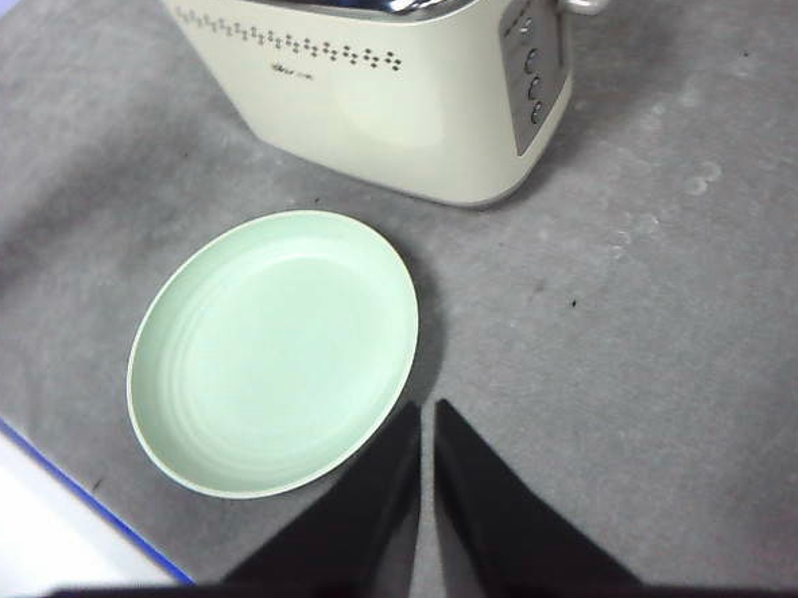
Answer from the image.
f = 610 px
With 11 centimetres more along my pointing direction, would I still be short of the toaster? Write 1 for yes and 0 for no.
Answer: 1
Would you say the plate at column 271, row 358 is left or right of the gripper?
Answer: left
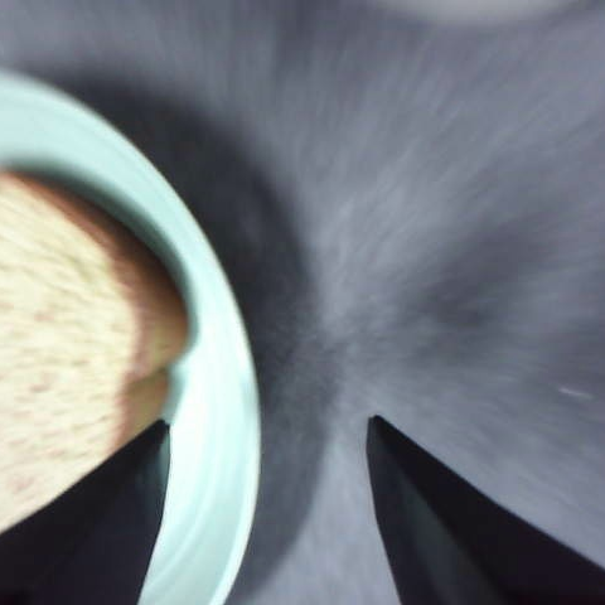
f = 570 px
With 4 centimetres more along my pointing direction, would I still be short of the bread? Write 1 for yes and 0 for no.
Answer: 1
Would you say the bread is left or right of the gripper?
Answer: left
